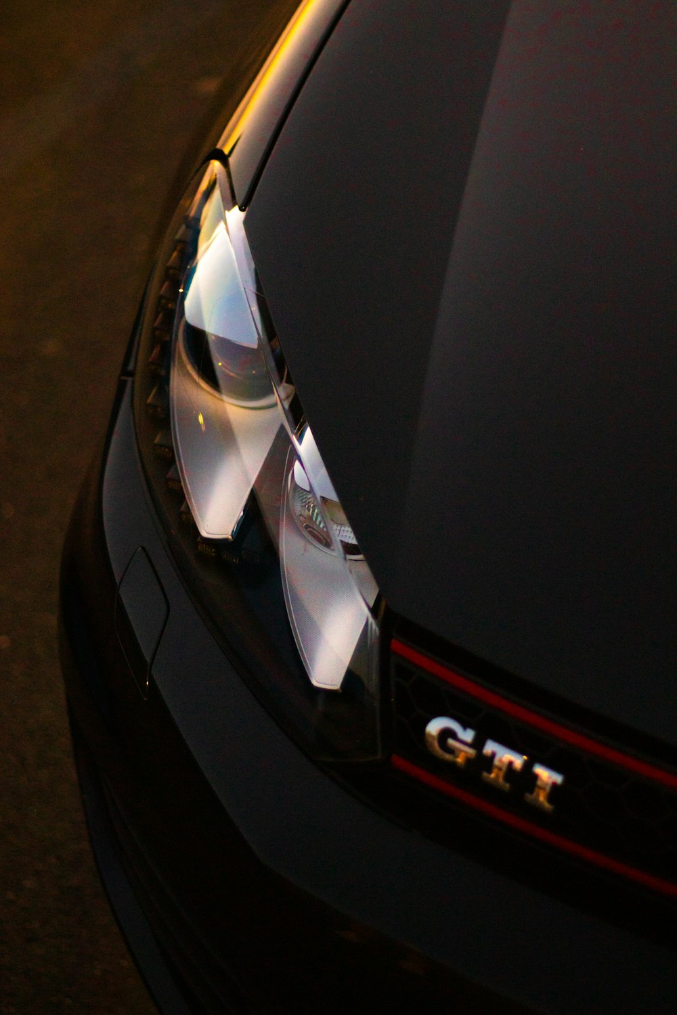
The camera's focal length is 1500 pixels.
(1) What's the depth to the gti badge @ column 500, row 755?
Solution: 105.9 centimetres
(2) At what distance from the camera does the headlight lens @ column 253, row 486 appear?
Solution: 121.2 centimetres
